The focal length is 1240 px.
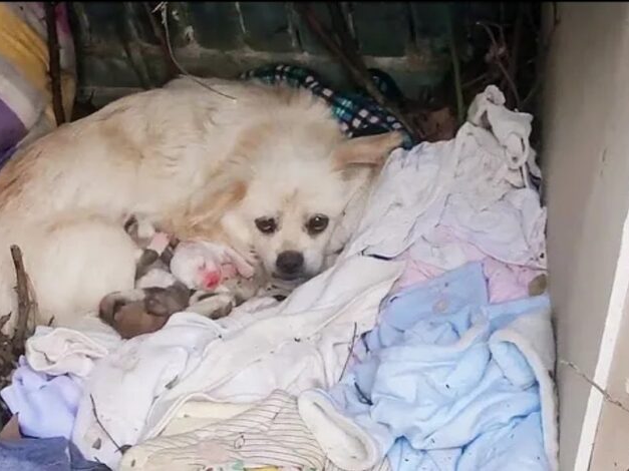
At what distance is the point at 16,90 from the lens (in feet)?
7.60

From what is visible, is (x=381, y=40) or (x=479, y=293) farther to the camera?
(x=381, y=40)

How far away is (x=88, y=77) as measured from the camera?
258cm

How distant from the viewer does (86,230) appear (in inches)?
80.5

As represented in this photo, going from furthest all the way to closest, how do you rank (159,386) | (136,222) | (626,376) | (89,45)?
(89,45) → (136,222) → (159,386) → (626,376)

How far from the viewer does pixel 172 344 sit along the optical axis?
6.10ft

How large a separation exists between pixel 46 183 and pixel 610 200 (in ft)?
3.33

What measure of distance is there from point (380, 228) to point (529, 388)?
16.0 inches

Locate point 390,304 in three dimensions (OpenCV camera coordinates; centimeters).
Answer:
(12, 11, 195)

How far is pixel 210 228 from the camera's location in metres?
2.15

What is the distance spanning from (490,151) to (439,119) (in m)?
0.26

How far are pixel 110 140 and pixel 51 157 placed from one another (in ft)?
0.36

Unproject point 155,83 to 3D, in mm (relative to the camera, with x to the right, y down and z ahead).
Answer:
(-326, -313, 2550)

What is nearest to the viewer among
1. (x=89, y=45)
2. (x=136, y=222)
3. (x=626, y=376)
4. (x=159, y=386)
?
(x=626, y=376)

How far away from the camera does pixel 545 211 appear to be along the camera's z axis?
1995 mm

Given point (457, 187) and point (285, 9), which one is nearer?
point (457, 187)

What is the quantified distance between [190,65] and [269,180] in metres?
0.46

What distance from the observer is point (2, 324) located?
193 centimetres

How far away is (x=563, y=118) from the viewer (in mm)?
1869

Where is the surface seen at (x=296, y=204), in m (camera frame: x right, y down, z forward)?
(-0.03, -0.05, 2.16)

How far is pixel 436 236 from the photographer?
2.02 metres

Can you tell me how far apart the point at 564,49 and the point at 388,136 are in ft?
1.10

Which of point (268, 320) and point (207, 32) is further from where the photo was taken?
point (207, 32)
